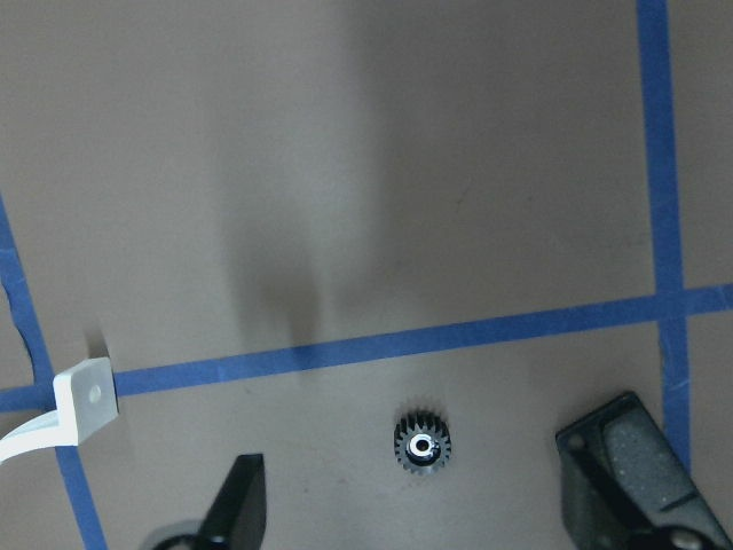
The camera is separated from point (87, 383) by 19 cm.
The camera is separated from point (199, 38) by 18 cm.
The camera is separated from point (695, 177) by 19 cm.
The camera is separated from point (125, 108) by 19 cm.
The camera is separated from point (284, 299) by 20 cm.
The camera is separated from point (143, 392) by 21 cm.
